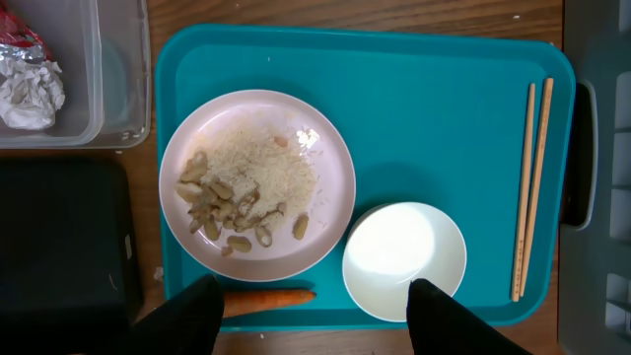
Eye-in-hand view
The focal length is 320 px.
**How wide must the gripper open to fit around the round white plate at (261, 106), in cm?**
Around 18.6 cm

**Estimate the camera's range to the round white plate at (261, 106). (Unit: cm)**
Around 30.7 cm

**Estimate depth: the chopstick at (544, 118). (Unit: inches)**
Around 13.1 in

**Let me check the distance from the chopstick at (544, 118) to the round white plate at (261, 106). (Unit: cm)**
Around 29.3 cm

